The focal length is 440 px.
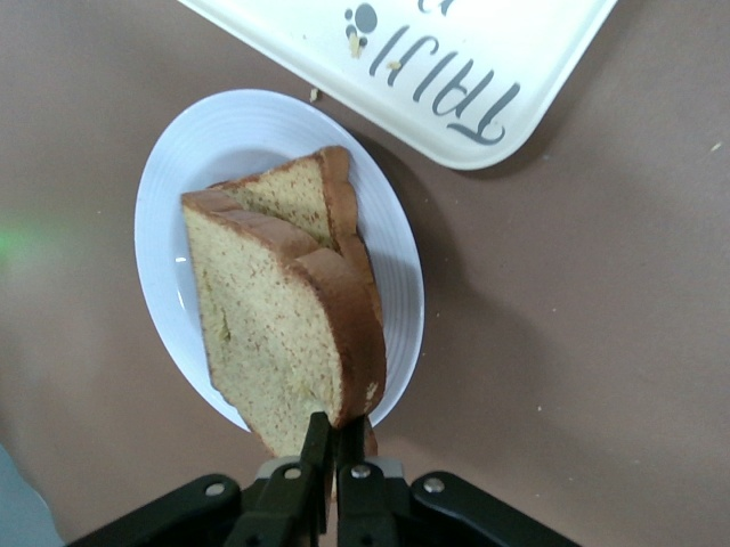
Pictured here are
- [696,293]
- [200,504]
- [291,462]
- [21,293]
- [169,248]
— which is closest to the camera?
[200,504]

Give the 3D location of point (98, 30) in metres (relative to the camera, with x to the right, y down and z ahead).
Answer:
(-0.201, -0.184, 0.328)

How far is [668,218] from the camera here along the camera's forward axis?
0.188 meters

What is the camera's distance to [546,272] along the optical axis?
0.217 m

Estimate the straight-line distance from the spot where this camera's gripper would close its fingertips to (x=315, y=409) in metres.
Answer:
0.013

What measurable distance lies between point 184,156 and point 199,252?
0.075m

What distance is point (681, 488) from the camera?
21.0 cm

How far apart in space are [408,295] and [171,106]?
223 mm

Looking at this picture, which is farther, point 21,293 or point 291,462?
point 21,293

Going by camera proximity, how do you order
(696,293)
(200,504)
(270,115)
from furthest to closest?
(270,115), (696,293), (200,504)

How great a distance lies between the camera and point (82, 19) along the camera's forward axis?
33.4 cm

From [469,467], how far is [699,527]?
112 mm

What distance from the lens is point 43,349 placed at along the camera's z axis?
50.0cm

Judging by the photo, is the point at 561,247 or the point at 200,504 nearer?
the point at 200,504

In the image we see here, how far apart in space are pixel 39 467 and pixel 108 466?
0.618 feet

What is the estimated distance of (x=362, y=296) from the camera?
15.4cm

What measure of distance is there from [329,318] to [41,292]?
1.541 feet

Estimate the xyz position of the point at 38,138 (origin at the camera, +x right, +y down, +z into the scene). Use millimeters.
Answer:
(-302, -126, 401)

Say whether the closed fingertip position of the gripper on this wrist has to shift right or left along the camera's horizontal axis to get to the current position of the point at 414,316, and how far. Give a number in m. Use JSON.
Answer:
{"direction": "right", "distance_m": 0.034}

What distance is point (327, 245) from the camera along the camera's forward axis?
217 mm

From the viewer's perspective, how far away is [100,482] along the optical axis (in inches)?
20.12

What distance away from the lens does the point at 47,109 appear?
1.257 feet

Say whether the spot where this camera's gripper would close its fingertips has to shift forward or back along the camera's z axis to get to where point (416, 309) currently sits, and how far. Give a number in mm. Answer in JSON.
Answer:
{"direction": "forward", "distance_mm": 54}

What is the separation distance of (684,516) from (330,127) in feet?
0.842

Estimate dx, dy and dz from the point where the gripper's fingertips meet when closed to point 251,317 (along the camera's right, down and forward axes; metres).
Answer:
(-0.041, -0.041, 0.033)

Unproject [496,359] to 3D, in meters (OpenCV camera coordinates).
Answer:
(0.070, 0.046, 0.239)

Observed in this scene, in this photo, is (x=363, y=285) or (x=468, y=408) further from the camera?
(x=468, y=408)
